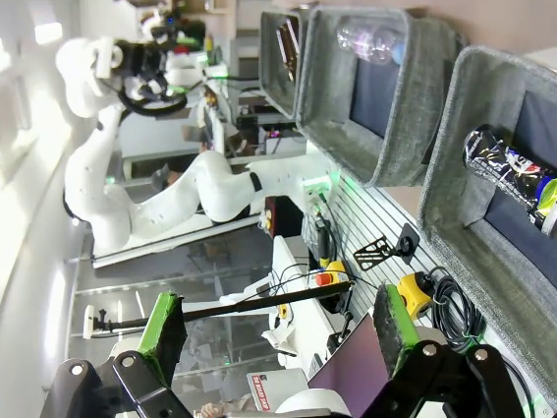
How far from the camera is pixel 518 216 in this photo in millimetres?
330

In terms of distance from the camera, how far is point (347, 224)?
102.8 centimetres

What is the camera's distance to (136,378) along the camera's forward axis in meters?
0.093

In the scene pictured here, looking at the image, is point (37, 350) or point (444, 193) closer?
point (444, 193)

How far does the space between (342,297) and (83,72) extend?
3.114 ft

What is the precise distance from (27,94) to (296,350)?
3.335 metres

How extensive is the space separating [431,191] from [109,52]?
60.2 cm

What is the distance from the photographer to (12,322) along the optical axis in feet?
6.868

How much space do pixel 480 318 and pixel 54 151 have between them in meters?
4.051

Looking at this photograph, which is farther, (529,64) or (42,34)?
(42,34)

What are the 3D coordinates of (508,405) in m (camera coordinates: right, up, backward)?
(0.063, -0.053, -0.073)

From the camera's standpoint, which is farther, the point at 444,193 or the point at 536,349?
the point at 444,193

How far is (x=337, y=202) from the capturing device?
1.067m

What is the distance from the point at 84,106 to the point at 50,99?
3.478 metres

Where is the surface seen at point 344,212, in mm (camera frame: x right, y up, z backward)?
(192, -11, -1035)

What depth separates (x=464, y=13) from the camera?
349mm

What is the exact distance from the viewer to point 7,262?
219.7 cm

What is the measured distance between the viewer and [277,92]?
91.2 centimetres

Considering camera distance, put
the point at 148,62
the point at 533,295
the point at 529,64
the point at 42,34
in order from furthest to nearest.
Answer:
the point at 42,34 → the point at 148,62 → the point at 533,295 → the point at 529,64

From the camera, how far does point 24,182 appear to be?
2.644m

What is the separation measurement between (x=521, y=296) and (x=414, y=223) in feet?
1.378

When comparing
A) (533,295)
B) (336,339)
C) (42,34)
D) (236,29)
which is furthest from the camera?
(42,34)

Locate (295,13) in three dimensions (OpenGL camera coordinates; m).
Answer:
(0.036, 0.400, -0.658)
